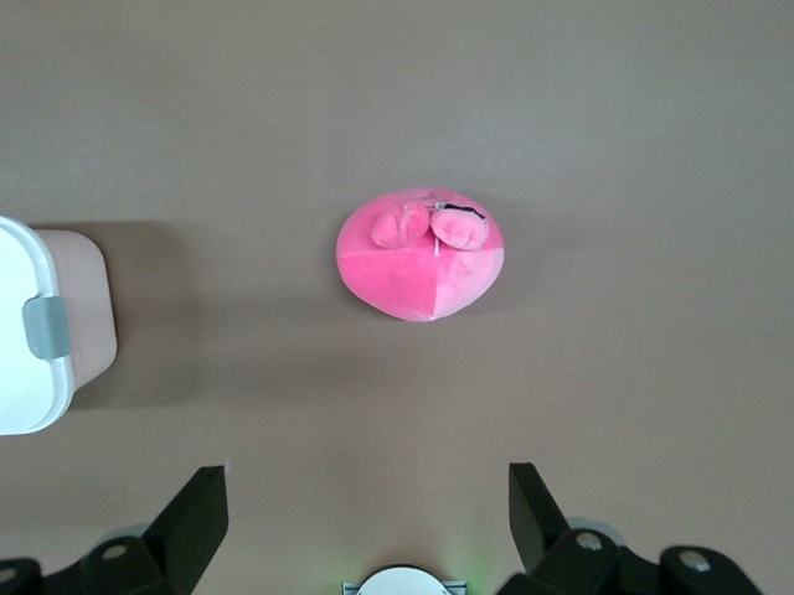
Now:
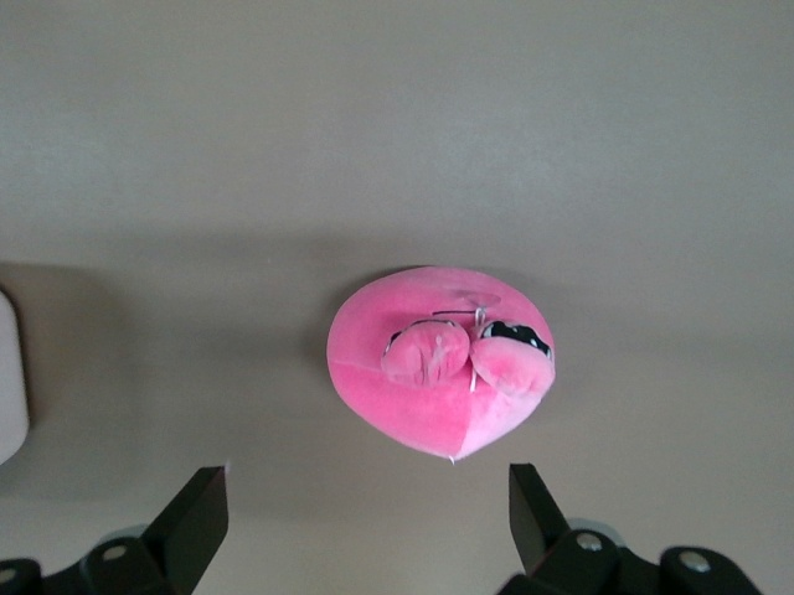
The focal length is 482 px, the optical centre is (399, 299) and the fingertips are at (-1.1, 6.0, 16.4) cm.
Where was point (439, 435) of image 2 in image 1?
[418, 293]
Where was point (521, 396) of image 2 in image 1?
[468, 249]
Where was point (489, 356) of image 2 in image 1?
[441, 220]
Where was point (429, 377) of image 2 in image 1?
[402, 233]
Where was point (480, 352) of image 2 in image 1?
[436, 219]
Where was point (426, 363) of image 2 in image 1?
[399, 223]
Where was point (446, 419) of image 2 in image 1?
[421, 278]
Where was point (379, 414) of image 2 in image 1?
[375, 286]
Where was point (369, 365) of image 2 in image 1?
[365, 249]
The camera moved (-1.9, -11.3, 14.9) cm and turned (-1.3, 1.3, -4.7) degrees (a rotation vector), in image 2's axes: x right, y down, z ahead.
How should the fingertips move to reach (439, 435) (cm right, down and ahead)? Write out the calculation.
Same point in image 1: (418, 293)
Lens distortion: small
With the camera's turn undone = (418, 293) rotated by (1.3, -1.3, 4.7) degrees = (408, 283)
Shift in y = 283 - 435 = -152 px
Pixels from centre = 283 - 299 = -16 px
Depth = (focal length * move down - pixels from centre * move ahead) / shift = (482 * (-11.3) - (-16) * 14.9) / (-152) = (-5446.6 - (-238.4)) / (-152) = -5208.2 / (-152) = 34.3 cm
Right of the camera = (x - centre x) * depth / focal length = (439 - 399) * 34.3 / 482 = 2.8 cm
Down from the camera = (y - centre y) * depth / focal length = (435 - 299) * 34.3 / 482 = 9.7 cm
Offset = (right, down, depth) - fingertips = (2.8, 9.7, 34.3) - (-1.1, 6.0, 16.4) = (3.9, 3.7, 17.9) cm
Between the fingers? no
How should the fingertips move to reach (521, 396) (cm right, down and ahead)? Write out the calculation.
Same point in image 1: (468, 249)
Lens distortion: small
With the camera's turn undone = (468, 249) rotated by (1.3, -1.3, 4.7) degrees = (461, 243)
Shift in y = 243 - 396 = -153 px
Pixels from centre = 243 - 299 = -56 px
Depth = (focal length * move down - pixels from centre * move ahead) / shift = (482 * (-11.3) - (-56) * 14.9) / (-153) = (-5446.6 - (-834.4)) / (-153) = -4612.2 / (-153) = 30.1 cm
Right of the camera = (x - centre x) * depth / focal length = (521 - 399) * 30.1 / 482 = 7.6 cm
Down from the camera = (y - centre y) * depth / focal length = (396 - 299) * 30.1 / 482 = 6.1 cm
Offset = (right, down, depth) - fingertips = (7.6, 6.1, 30.1) - (-1.1, 6.0, 16.4) = (8.7, 0.1, 13.7) cm
Between the fingers? no
